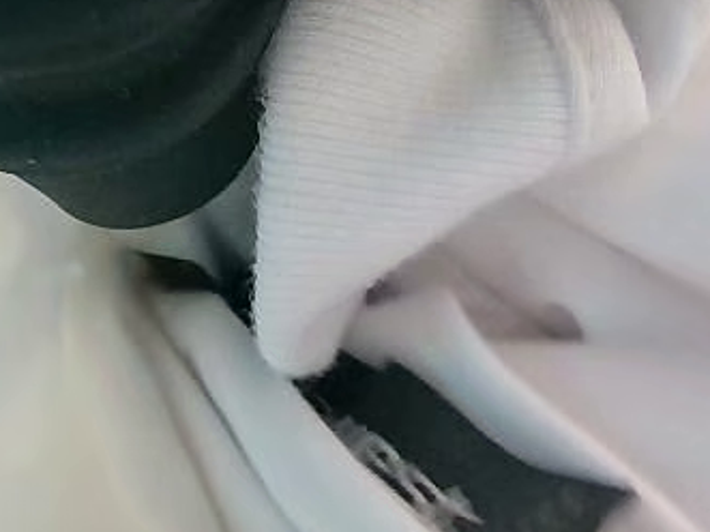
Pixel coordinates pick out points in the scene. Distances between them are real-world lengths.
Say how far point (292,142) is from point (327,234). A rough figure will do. about 1 cm
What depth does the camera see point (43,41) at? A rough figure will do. about 5 cm
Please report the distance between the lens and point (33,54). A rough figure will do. about 5 cm
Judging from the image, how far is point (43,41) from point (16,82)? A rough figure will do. about 1 cm
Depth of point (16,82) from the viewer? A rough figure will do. about 6 cm
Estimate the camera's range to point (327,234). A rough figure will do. about 6 cm
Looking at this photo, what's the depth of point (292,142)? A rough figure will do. about 6 cm
